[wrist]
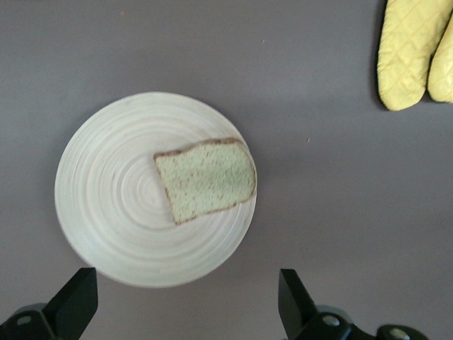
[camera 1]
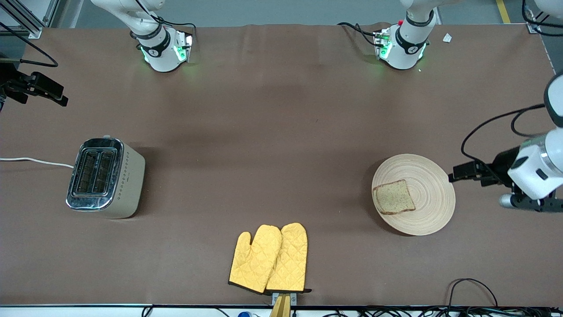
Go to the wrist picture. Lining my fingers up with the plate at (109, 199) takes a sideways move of 5.5 in to the left.
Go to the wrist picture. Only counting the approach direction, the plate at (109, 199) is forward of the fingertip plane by 12.2 in.
